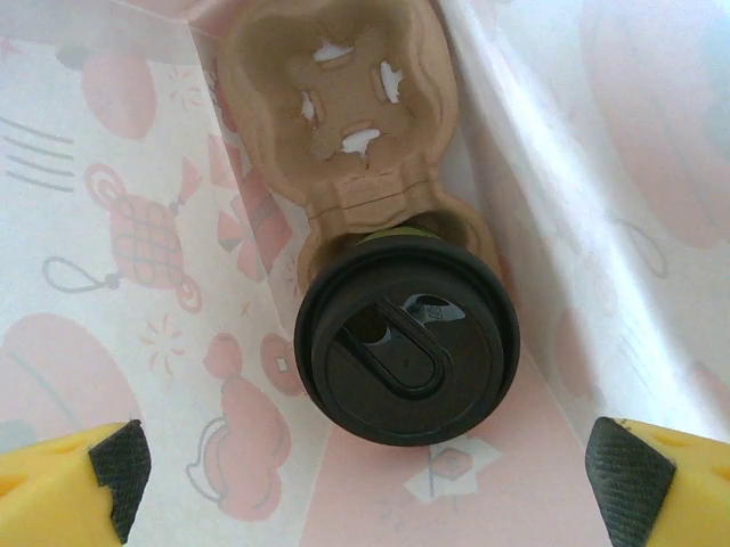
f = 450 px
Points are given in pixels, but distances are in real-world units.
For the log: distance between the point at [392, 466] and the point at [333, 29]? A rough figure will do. 21 cm.
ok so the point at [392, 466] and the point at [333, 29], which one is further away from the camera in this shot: The point at [333, 29].
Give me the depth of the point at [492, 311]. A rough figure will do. 16 cm.
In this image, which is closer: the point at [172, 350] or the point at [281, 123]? The point at [172, 350].
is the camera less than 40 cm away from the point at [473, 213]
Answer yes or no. Yes.
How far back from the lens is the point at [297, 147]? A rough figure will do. 24 cm.
